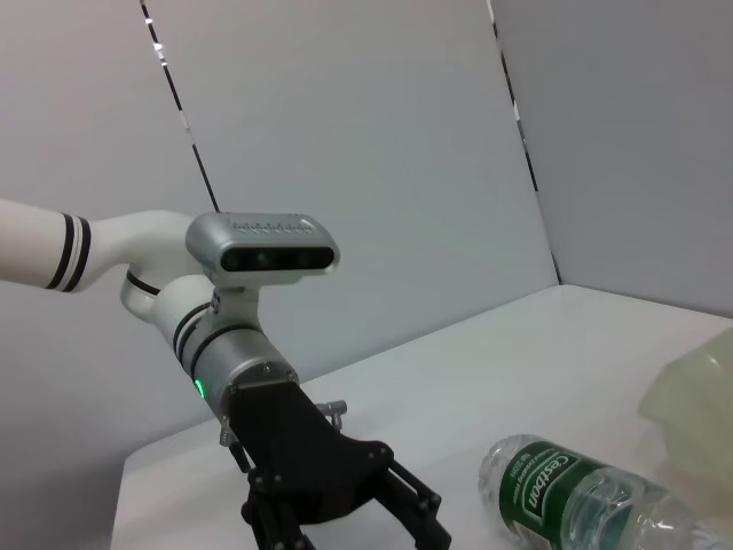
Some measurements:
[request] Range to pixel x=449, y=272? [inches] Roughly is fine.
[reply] 36
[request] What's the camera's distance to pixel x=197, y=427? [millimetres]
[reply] 824
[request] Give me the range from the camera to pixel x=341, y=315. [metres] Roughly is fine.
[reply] 0.88
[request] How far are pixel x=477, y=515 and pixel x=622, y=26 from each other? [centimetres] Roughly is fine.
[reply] 47
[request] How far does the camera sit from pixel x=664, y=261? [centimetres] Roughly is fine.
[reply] 73
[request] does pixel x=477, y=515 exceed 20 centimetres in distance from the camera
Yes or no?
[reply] yes
